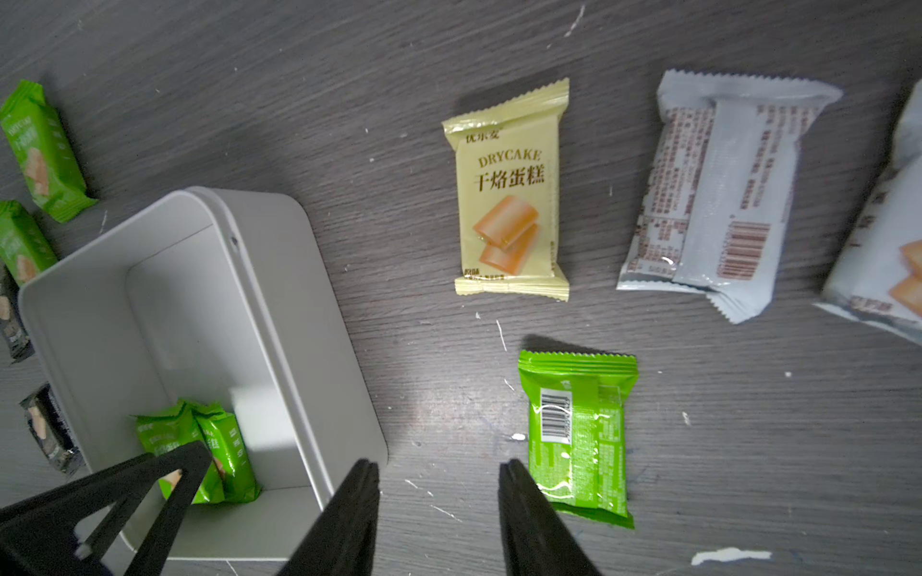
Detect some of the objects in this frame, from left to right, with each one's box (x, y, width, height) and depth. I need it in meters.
- white plastic bin: [20, 187, 367, 373], 0.226 m
- yellow snack packet: [443, 79, 126, 221], 0.144 m
- green snack packet: [519, 351, 119, 178], 0.160 m
- white snack packet: [617, 70, 225, 254], 0.127 m

